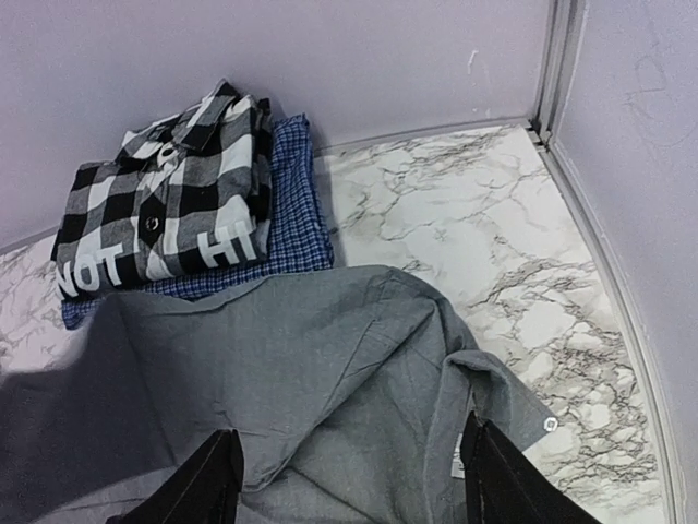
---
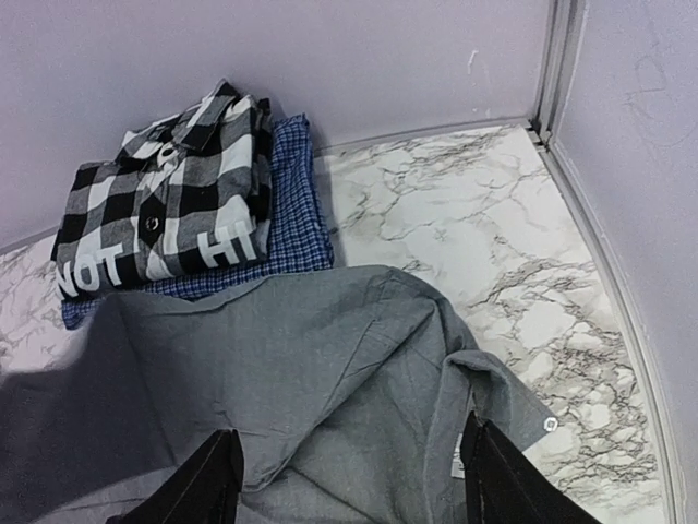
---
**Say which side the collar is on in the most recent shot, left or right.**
left

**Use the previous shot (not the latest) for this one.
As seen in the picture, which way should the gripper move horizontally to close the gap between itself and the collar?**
left

